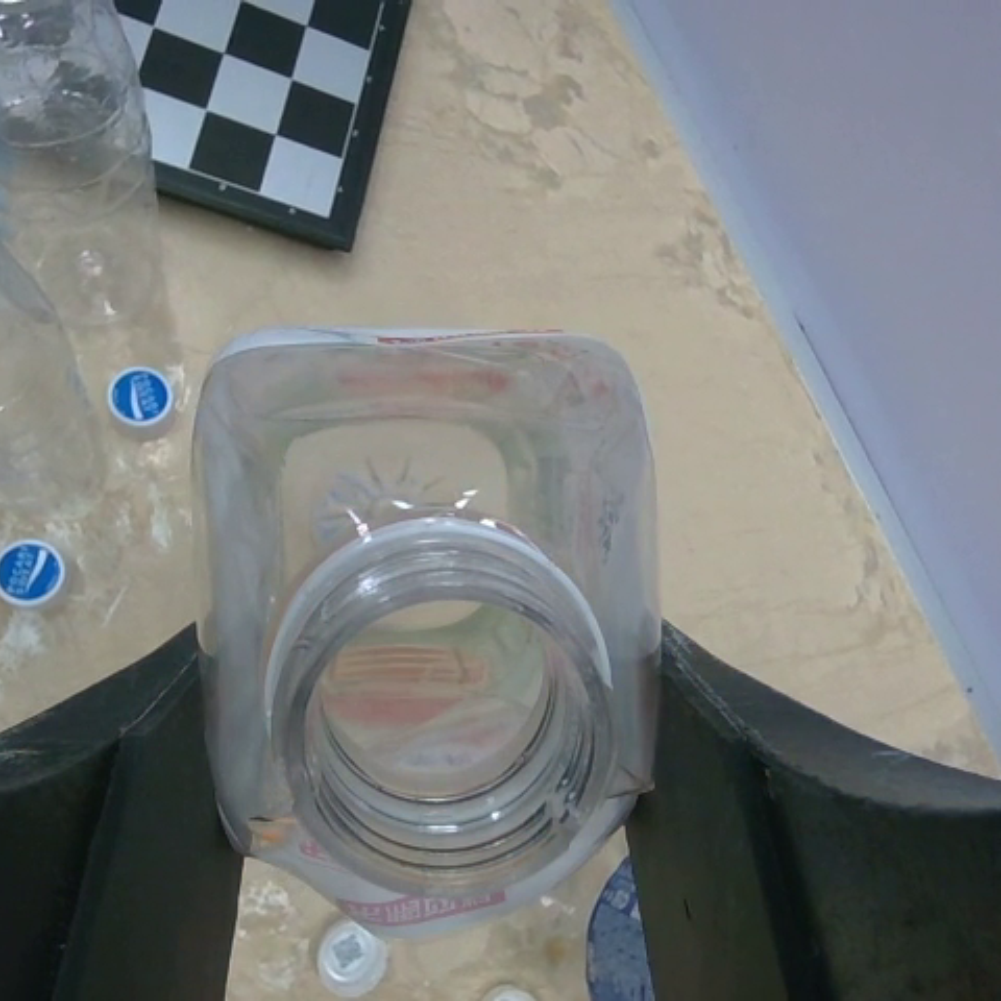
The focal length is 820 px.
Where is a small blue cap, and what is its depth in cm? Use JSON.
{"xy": [28, 574], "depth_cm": 34.7}
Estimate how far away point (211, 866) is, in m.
0.107
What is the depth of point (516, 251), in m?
0.471
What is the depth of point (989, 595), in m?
0.501
